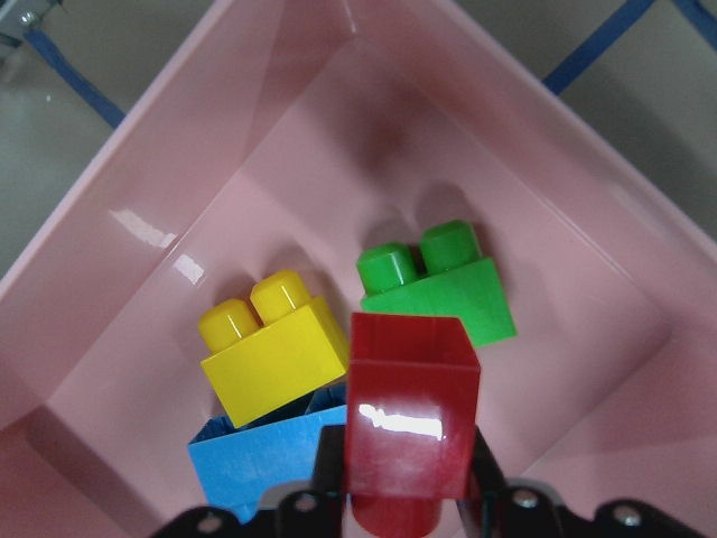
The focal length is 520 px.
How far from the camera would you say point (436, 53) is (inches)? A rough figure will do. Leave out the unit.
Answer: 8
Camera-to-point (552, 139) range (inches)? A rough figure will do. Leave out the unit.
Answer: 8
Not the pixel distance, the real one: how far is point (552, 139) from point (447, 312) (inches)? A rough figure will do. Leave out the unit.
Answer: 3
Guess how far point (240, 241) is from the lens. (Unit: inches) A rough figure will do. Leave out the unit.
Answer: 11
